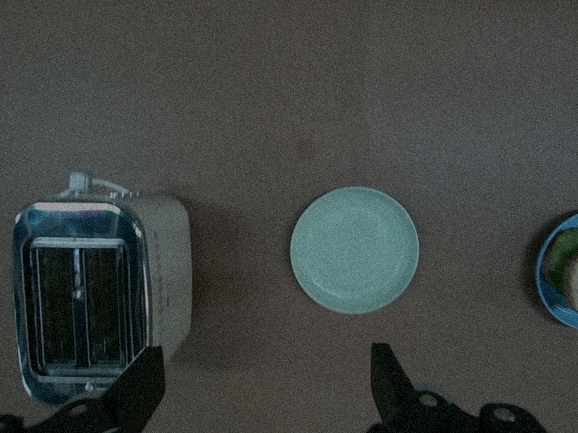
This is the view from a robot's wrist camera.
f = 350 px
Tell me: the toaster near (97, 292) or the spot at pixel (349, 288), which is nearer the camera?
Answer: toaster near (97, 292)
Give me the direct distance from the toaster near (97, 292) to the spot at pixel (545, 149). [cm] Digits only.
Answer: 67.4
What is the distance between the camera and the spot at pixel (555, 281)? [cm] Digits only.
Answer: 53.3
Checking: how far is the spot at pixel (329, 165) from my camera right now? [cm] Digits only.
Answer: 55.3
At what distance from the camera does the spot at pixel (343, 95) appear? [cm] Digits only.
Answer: 54.2
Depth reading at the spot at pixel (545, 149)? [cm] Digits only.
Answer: 54.7
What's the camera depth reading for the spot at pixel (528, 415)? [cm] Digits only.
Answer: 9.6
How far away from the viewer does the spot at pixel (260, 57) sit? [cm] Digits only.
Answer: 53.7
